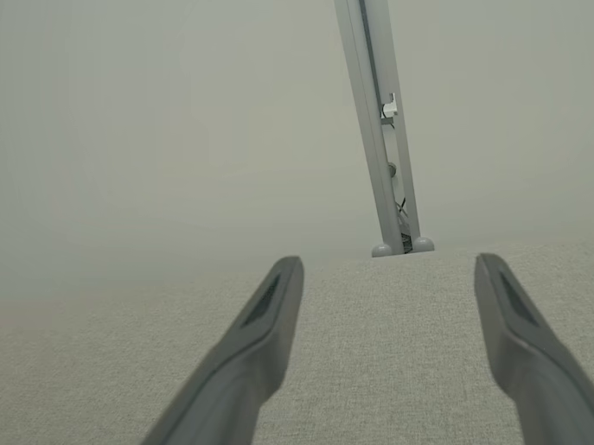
Operator: Guess how far pixel (x=109, y=197) is from the lens.
Robot: About 85 cm.
Operator: Where along the depth axis is pixel (x=416, y=299), counting from the camera?
Robot: Roughly 37 cm from the viewpoint.
Operator: Please report the distance between the lens and pixel (x=34, y=220).
Robot: Estimated at 90 cm.
Operator: How far away from the viewer does pixel (x=176, y=77) sit?
Robot: It's 73 cm away.
Operator: How far is pixel (x=130, y=88) from me, looking through this camera?
Robot: The depth is 76 cm.
